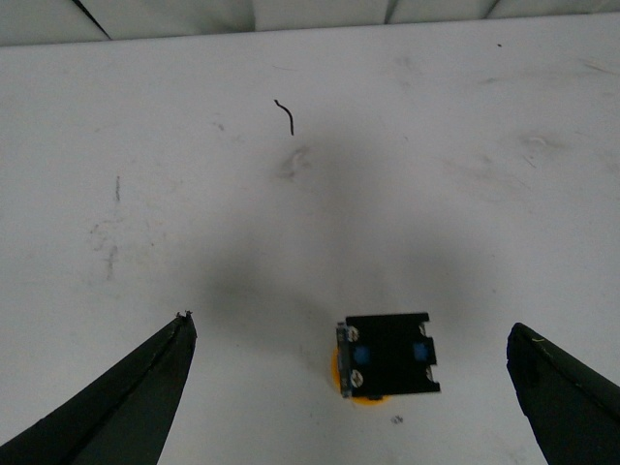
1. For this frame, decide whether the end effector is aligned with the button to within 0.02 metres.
No.
